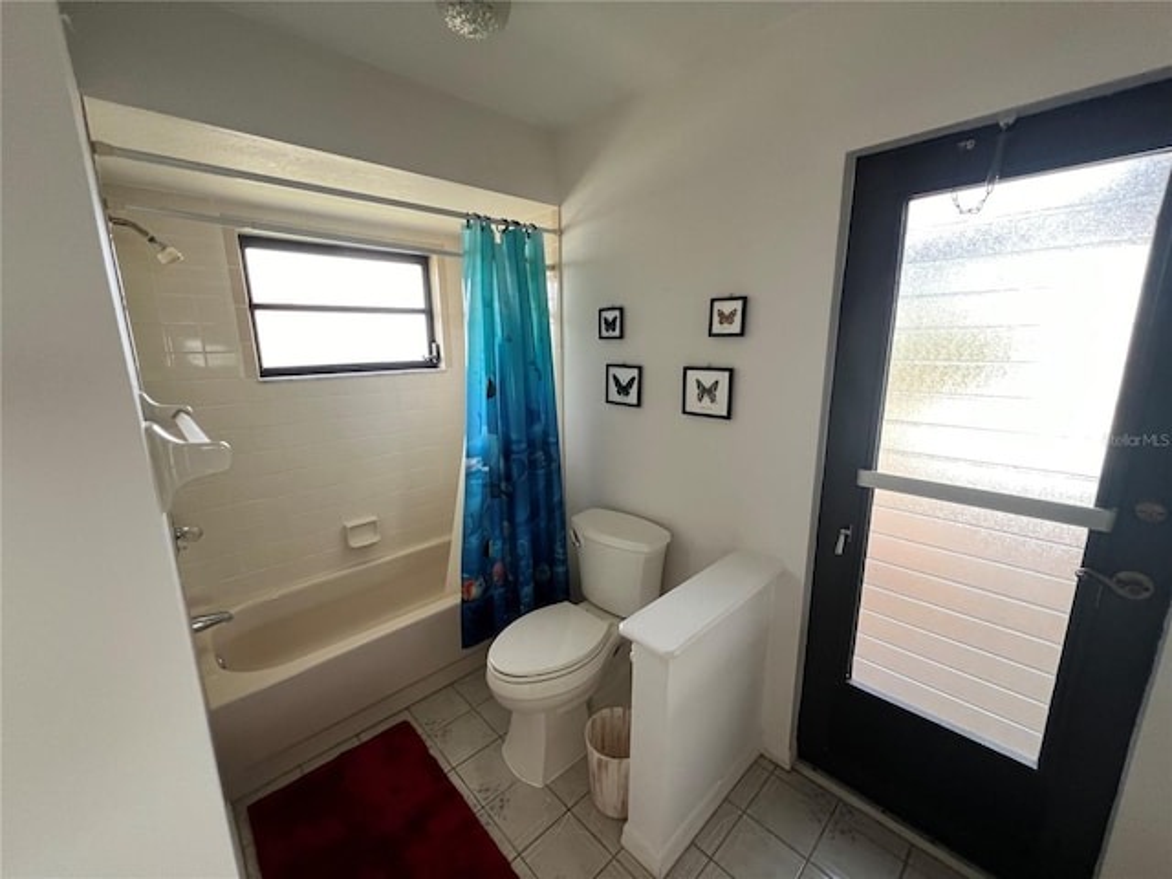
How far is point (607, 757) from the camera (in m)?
1.54
